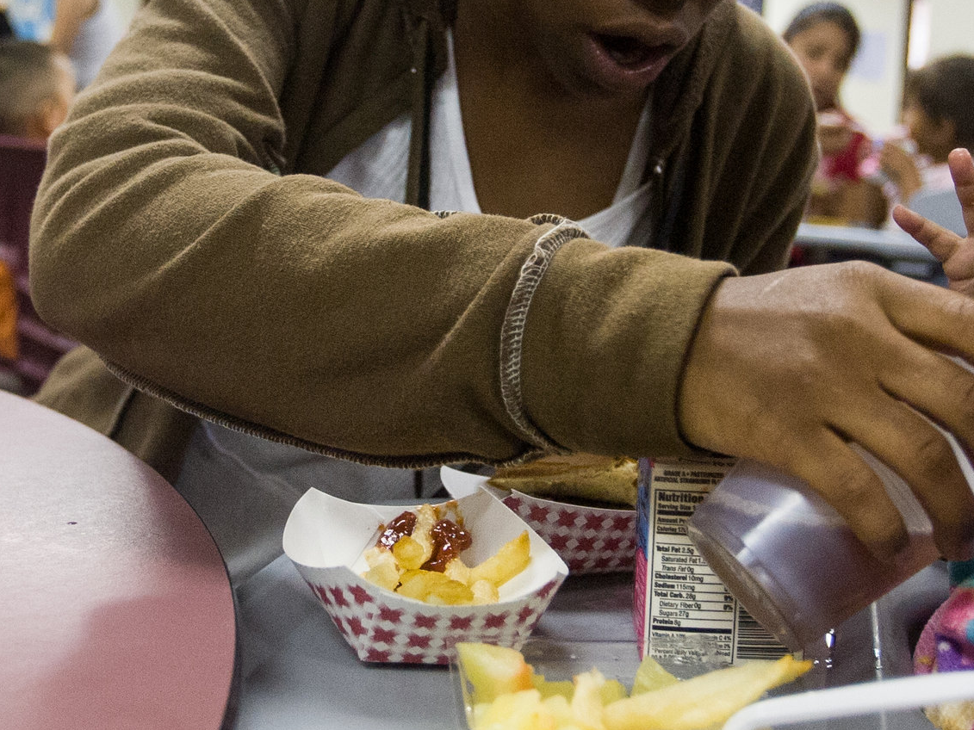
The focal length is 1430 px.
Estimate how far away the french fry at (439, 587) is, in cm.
68.7
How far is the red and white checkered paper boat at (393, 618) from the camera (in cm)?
67.3
